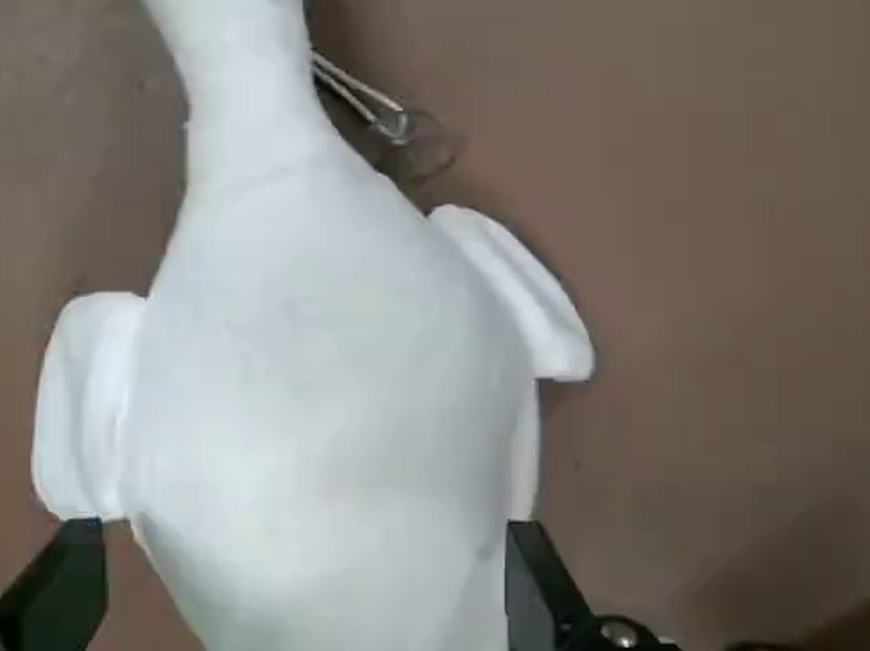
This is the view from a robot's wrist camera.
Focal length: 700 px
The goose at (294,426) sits 24 mm from the gripper's fingertips.
